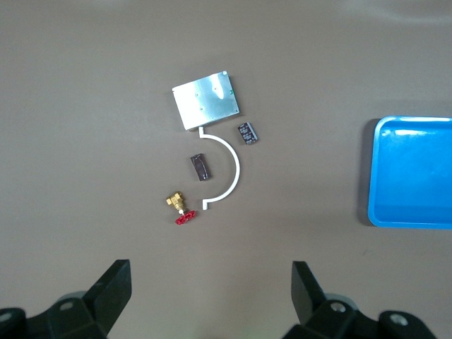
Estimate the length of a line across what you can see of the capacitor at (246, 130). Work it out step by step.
True size ≈ 5.3 cm
Edges: (243, 123), (253, 143)
Size in the image = √((253 - 243)² + (143 - 123)²) = 22 px
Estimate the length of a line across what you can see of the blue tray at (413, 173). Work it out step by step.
True size ≈ 26.1 cm
Edges: (409, 116), (409, 227)
Size in the image = 227 - 116 = 111 px
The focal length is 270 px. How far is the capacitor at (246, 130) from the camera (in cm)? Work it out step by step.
Depth = focal length × true size / size in the image = 270 × 5.3 / 22 = 65.0 cm
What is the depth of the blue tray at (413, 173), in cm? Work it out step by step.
Depth = focal length × true size / size in the image = 270 × 26.1 / 111 = 63.5 cm
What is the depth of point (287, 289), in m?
0.70
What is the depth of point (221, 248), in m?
0.69
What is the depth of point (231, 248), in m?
0.69
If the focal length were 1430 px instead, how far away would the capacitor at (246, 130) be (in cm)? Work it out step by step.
Depth = focal length × true size / size in the image = 1430 × 5.3 / 22 = 344.5 cm
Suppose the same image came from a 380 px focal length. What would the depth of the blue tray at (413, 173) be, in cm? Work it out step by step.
Depth = focal length × true size / size in the image = 380 × 26.1 / 111 = 89.4 cm
